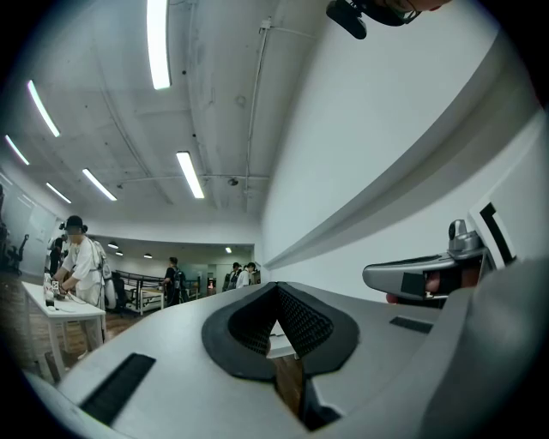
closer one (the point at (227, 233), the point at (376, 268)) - the point at (376, 268)
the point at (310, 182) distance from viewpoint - 1.0 metres
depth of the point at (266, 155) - 2.2 metres
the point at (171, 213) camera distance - 3.3 metres
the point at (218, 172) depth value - 2.5 metres
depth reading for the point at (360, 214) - 0.7 metres
